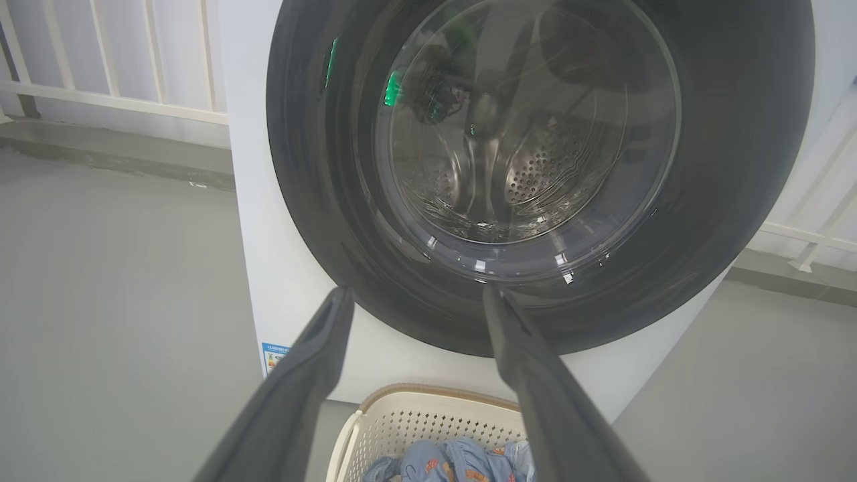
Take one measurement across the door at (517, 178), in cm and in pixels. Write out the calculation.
Actual size ~ 48.6 cm
Edge pixels: (277, 178), (787, 178)
Size in pixels = 787 - 277 = 510 px
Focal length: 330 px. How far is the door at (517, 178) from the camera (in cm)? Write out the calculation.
Distance = focal length * actual size / size in pixels = 330 * 48.6 / 510 = 31.4 cm
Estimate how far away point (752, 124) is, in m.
0.272
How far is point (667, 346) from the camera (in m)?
0.462
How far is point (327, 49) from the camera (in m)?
0.277
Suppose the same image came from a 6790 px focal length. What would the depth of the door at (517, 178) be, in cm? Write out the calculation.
Distance = focal length * actual size / size in pixels = 6790 * 48.6 / 510 = 647.0 cm
